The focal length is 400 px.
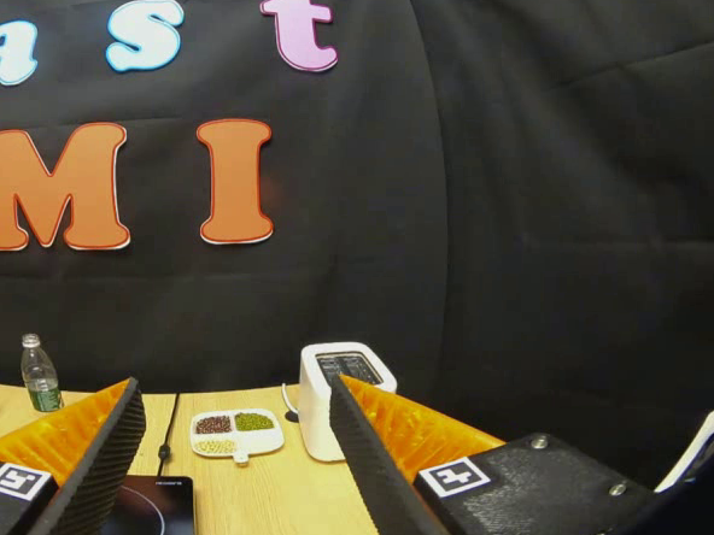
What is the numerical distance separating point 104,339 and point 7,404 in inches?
12.25

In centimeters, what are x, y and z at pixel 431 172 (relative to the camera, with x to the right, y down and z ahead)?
(21.4, -28.0, 102.8)

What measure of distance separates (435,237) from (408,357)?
384 mm

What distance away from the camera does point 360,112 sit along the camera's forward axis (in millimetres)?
928

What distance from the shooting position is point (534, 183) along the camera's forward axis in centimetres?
84.6

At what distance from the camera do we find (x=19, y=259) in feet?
2.06

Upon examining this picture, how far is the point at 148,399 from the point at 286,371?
362mm

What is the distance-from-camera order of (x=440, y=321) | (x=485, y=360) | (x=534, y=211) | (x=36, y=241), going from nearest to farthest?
(x=36, y=241), (x=534, y=211), (x=485, y=360), (x=440, y=321)

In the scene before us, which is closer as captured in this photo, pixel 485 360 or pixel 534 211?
pixel 534 211

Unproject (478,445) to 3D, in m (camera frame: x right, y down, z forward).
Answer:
(0.043, 0.062, 0.105)

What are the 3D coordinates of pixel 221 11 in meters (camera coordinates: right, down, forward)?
(-0.286, -0.719, 0.720)

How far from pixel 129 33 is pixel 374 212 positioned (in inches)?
31.44

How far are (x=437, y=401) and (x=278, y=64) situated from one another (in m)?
1.17

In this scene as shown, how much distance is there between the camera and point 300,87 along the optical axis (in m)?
0.85

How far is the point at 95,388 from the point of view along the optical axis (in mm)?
768

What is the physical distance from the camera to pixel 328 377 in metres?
0.60

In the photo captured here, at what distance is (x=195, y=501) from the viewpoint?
435mm

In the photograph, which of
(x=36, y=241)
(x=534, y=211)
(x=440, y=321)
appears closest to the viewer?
(x=36, y=241)

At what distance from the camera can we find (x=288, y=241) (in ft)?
2.99

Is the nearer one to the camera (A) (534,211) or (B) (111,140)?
(B) (111,140)

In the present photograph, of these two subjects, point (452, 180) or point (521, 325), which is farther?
point (452, 180)

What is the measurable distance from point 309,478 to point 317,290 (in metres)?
0.54

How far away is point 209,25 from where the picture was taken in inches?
28.22
